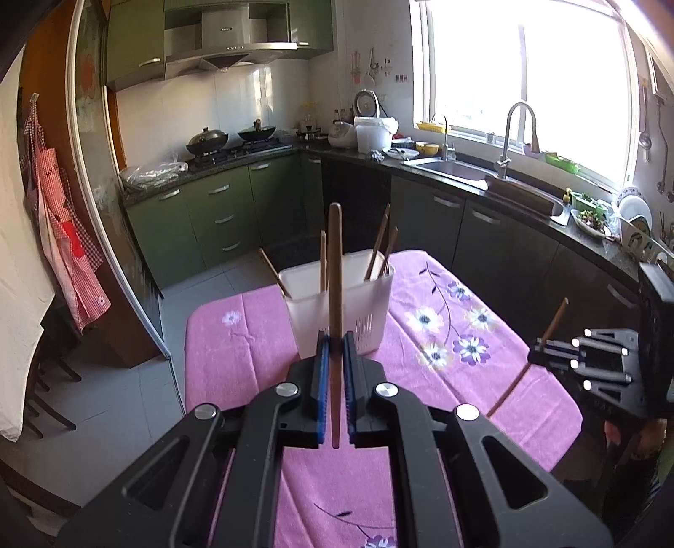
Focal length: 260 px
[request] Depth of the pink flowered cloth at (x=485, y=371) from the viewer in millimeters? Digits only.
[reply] 357
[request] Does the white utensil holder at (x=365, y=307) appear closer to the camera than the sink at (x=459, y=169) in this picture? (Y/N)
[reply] Y
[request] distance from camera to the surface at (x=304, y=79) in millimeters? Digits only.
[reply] 1902
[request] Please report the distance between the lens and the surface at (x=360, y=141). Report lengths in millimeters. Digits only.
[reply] 1353
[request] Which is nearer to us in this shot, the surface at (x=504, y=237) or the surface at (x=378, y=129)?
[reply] surface at (x=504, y=237)
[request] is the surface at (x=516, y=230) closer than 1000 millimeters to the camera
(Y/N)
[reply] Y
